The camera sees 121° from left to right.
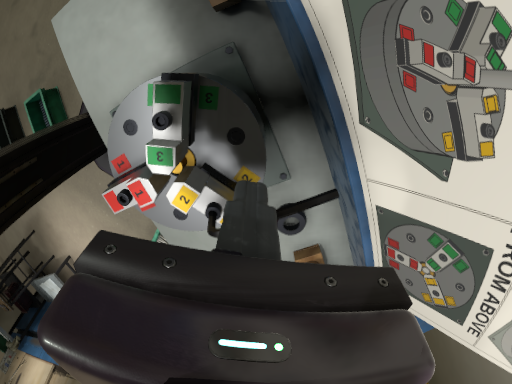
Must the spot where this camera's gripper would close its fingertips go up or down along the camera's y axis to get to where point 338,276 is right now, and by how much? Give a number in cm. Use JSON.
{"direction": "down", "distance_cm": 2.6}

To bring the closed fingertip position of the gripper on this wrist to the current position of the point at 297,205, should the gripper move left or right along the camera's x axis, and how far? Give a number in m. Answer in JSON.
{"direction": "right", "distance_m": 0.031}

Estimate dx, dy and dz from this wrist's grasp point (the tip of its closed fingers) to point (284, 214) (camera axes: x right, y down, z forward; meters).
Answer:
(0.022, 0.013, -0.008)

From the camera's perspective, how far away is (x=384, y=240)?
7.68 inches

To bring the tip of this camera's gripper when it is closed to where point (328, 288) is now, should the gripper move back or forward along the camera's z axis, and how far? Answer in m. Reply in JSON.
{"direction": "back", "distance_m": 0.095}

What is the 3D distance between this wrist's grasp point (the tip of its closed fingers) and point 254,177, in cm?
6.0

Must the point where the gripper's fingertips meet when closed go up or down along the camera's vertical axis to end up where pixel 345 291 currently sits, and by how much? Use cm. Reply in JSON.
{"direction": "down", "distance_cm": 2.9}

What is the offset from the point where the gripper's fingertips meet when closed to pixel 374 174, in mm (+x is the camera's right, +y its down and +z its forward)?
(93, -15, 3)

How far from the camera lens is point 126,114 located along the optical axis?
19.4cm

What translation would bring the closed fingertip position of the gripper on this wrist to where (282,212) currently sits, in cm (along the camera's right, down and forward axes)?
(2.1, 1.2, -0.7)

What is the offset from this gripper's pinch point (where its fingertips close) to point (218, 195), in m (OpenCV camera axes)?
(-0.026, 0.001, 0.029)

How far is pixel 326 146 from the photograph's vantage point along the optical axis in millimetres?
250

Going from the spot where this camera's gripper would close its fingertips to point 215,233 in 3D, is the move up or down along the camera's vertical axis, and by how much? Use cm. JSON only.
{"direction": "down", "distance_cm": 2.7}

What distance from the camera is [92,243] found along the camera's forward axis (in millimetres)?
66

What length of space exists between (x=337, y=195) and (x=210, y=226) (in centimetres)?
9.0

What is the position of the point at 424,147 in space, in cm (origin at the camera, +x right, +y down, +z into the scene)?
(9.8, -2.6, 11.6)

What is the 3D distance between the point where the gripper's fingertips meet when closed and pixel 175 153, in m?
0.060

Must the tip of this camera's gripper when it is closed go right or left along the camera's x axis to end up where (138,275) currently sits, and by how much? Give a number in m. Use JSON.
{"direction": "left", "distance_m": 0.030}
